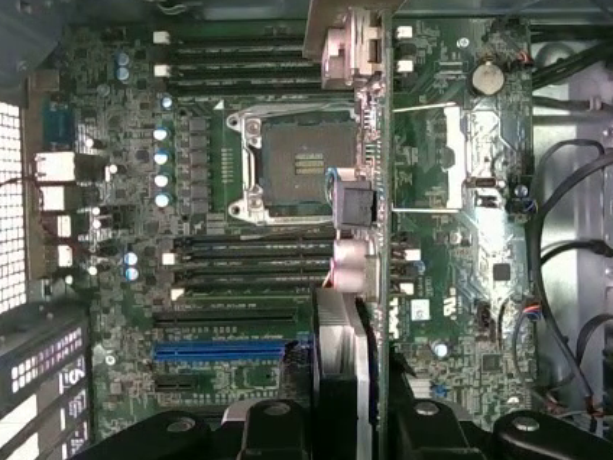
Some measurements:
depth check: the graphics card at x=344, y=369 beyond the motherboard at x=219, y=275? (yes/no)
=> no
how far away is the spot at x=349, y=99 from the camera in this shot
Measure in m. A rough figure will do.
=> 0.35 m
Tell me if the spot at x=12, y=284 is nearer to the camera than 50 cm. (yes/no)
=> yes
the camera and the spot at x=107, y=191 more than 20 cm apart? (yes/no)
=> yes
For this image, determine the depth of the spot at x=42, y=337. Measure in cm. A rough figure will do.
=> 31 cm
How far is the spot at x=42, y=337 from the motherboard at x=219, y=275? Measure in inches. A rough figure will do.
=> 4 in
